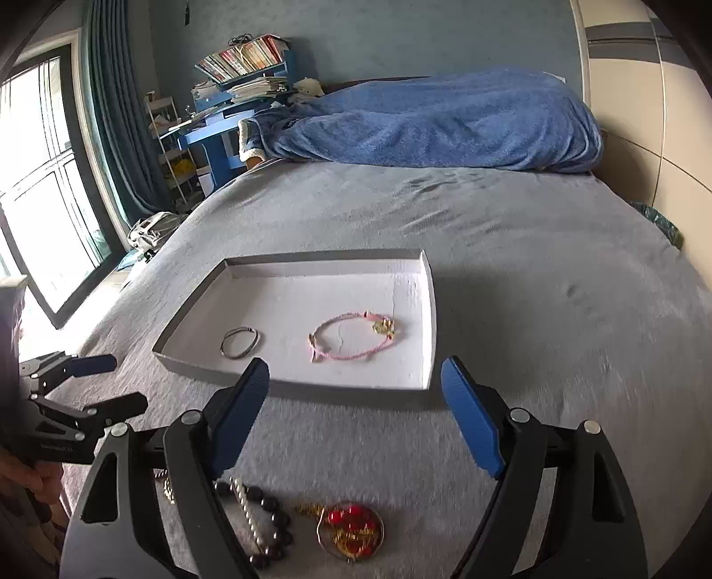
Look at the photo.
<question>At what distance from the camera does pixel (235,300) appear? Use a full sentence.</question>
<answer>Pixel (235,300) sits 351 millimetres from the camera.</answer>
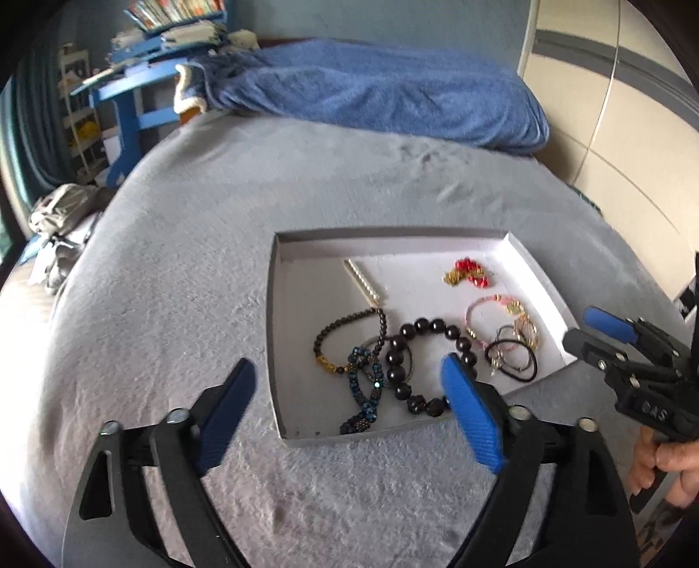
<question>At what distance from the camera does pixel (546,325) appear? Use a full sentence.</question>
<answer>Pixel (546,325) sits 246 millimetres from the camera.</answer>
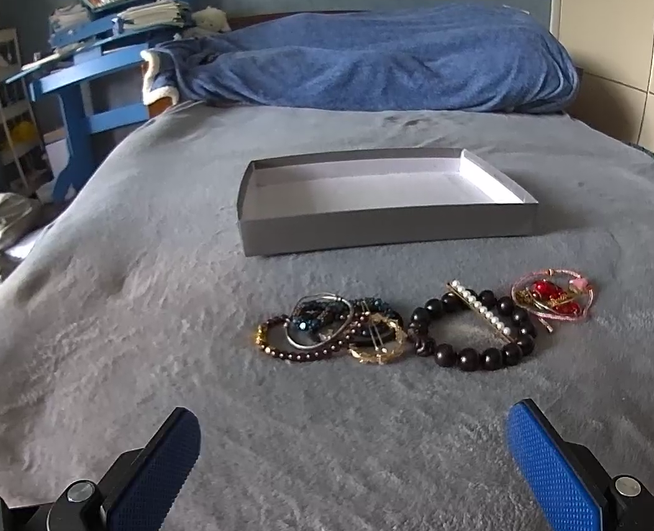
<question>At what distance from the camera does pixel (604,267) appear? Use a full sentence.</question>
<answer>Pixel (604,267) sits 302 millimetres from the camera.</answer>
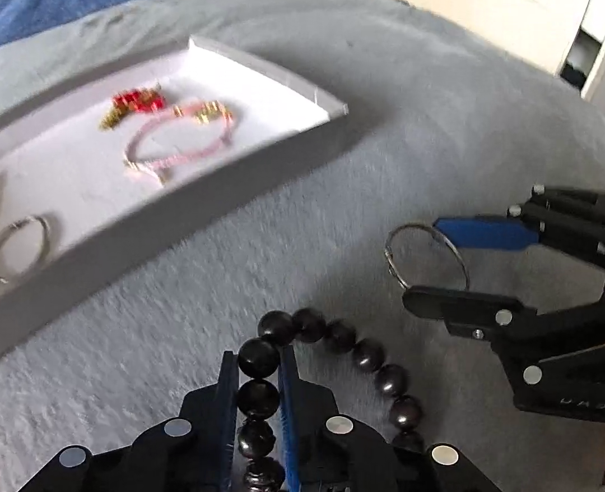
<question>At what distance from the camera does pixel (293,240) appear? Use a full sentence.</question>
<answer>Pixel (293,240) sits 175 millimetres from the camera.</answer>
